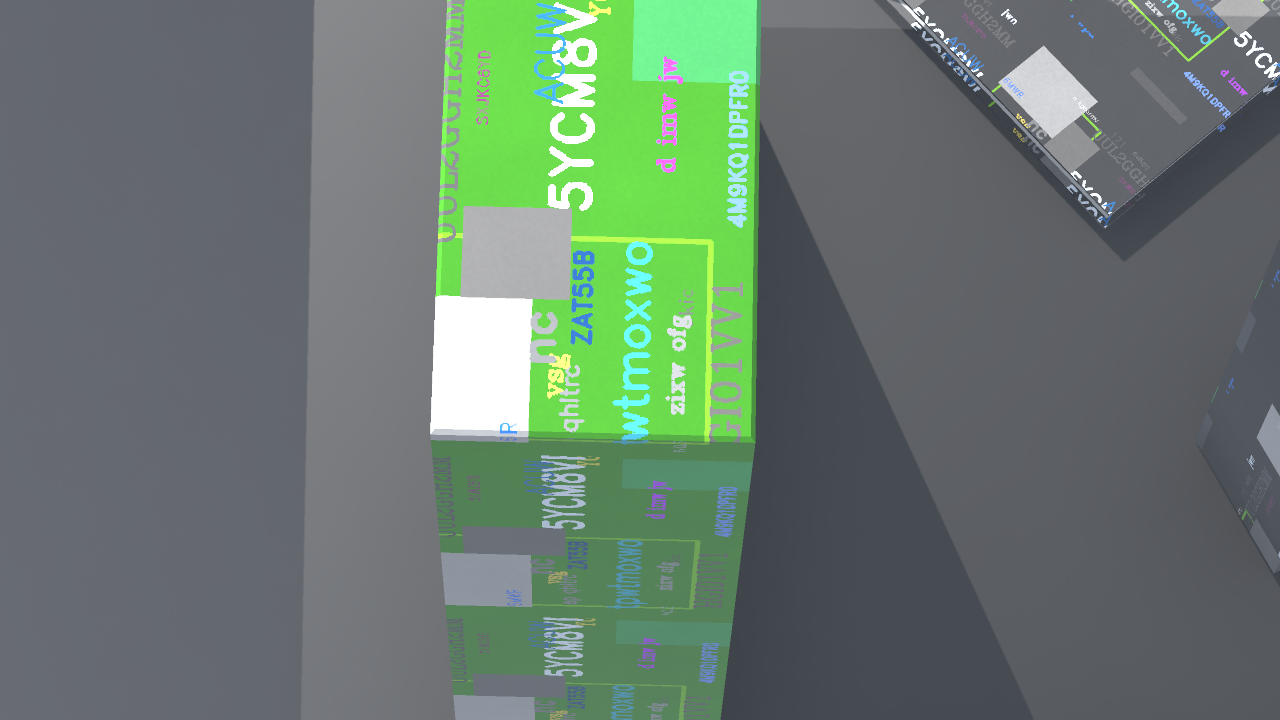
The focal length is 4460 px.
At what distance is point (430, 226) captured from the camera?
3.542ft

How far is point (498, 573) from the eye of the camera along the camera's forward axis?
83.4cm

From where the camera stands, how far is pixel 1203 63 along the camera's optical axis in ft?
3.56

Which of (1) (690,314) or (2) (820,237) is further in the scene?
(2) (820,237)

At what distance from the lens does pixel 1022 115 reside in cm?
108.1

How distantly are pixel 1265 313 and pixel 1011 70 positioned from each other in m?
0.14

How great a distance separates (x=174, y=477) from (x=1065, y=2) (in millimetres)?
246

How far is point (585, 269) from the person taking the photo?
76.8cm

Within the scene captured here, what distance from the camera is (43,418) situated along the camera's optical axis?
1062 millimetres

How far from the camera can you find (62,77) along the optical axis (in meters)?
1.09

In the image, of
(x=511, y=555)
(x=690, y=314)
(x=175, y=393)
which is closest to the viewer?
(x=690, y=314)

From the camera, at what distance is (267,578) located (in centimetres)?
104.9

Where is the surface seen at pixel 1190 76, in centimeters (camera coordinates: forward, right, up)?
(108.5, 13.4, 6.9)

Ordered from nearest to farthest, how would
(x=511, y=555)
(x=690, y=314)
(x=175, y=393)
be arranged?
(x=690, y=314), (x=511, y=555), (x=175, y=393)

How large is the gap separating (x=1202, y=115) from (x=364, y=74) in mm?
204

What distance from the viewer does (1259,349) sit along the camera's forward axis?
3.233 ft

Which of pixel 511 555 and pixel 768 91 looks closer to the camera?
pixel 511 555

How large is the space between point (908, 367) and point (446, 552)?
26.9 centimetres

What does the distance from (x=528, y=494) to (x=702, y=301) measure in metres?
0.05

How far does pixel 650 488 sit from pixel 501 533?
0.04 meters

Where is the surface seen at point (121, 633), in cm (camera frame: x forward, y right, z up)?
(104.4, -12.1, -6.4)

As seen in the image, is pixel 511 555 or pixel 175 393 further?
pixel 175 393

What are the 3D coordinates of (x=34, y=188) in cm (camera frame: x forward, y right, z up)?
(108.1, -14.7, 4.2)
